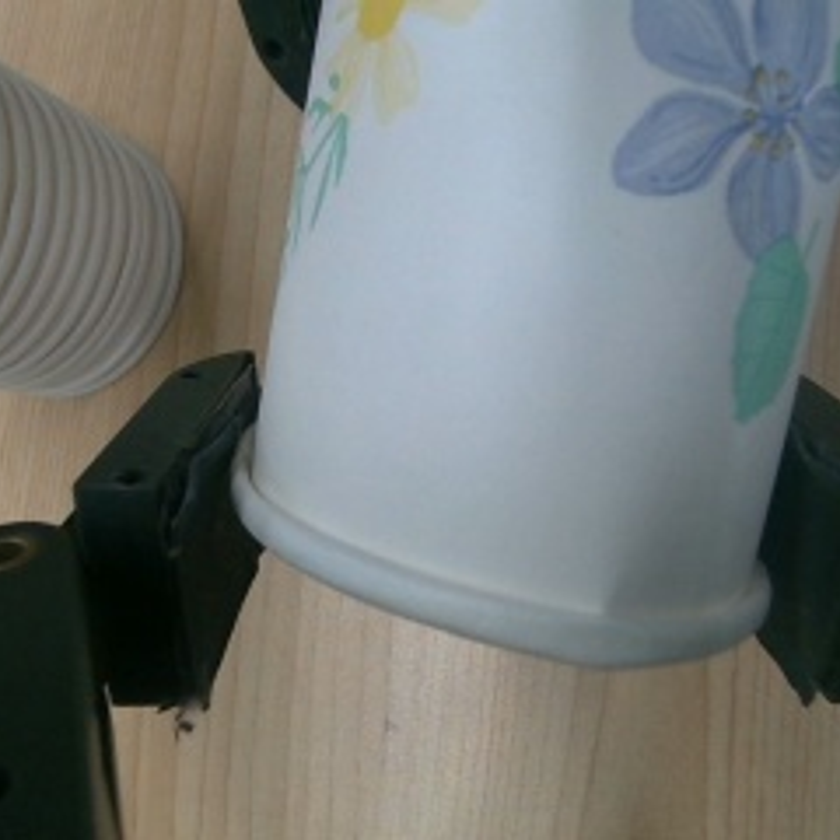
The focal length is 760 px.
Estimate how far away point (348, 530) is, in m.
0.064
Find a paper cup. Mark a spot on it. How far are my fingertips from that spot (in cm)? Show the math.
Where the fingertips would meet: pixel (498, 470), depth ≈ 11.4 cm
Paper cup: pixel (572, 176), depth ≈ 5.6 cm
Ahead = object depth − fingertip depth = 5.6 − 11.4 = -5.8 cm
Right of the fingertips ≈ 0.1 cm
Down from the fingertips ≈ -2.5 cm
Straight-line distance = √(ahead² + right² + down²) = √((-5.8)² + 0.1² + (-2.5)²) = 6.3 cm
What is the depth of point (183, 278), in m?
0.193
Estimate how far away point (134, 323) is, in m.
0.183
